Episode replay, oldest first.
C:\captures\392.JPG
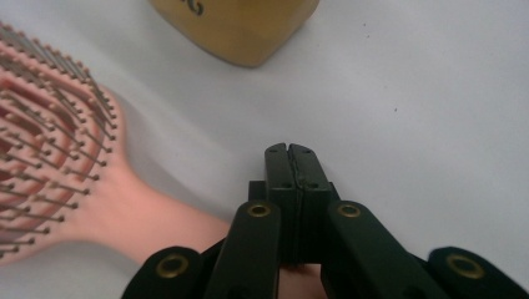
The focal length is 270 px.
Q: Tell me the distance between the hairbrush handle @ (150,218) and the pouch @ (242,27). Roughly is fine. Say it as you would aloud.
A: Seven centimetres.
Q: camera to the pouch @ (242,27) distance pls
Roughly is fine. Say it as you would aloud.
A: Ten centimetres.
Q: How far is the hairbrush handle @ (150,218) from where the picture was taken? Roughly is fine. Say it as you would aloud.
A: Eight centimetres.
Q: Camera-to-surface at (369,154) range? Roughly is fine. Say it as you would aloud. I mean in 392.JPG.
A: Twelve centimetres.
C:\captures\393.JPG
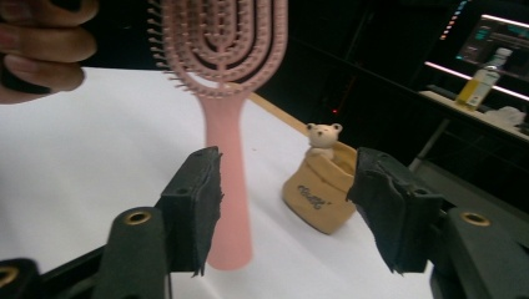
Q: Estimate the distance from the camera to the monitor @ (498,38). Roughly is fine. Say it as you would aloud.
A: One hundred twenty-six centimetres.
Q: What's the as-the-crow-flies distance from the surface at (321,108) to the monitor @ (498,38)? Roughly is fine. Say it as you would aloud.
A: Ninety-six centimetres.
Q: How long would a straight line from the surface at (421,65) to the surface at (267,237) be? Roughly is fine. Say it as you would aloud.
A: One hundred fifty-three centimetres.
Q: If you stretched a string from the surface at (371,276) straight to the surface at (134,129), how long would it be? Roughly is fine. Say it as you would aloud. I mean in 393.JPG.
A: Thirty-two centimetres.
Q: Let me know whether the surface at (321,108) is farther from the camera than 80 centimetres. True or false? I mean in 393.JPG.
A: True.
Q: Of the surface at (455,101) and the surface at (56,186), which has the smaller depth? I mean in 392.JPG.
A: The surface at (56,186).
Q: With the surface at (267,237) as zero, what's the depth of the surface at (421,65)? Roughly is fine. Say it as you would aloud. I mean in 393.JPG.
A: One hundred sixteen centimetres.
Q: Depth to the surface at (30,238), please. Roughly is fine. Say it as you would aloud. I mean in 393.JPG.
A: Nineteen centimetres.
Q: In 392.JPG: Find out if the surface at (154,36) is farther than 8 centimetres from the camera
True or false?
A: True.
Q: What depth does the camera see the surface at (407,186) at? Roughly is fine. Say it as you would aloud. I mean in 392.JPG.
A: Twelve centimetres.
